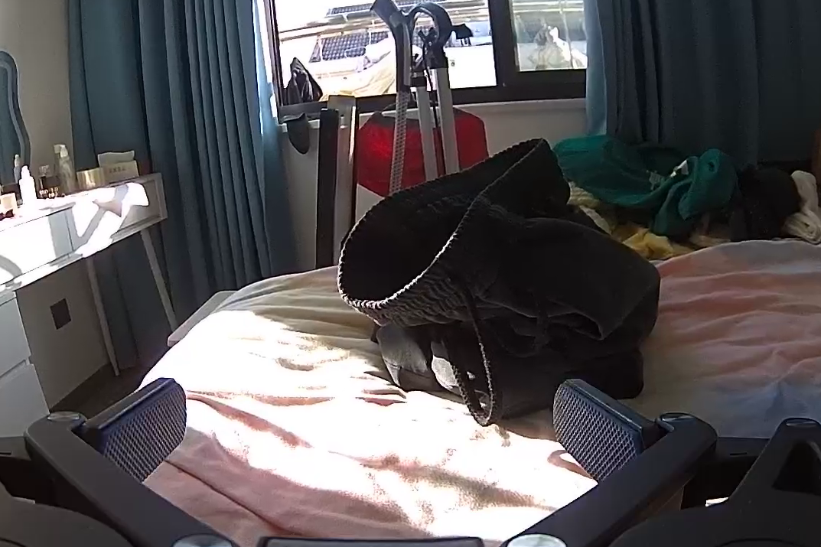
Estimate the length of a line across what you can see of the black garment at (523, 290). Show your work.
Actual size: about 26.5 cm
Endpoints: (380, 347), (628, 249)
Apparent size = sqrt((628 - 380)^2 + (347 - 249)^2) = 267 px
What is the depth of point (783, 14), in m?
1.487
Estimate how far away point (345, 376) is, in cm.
56.6
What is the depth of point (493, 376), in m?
0.448
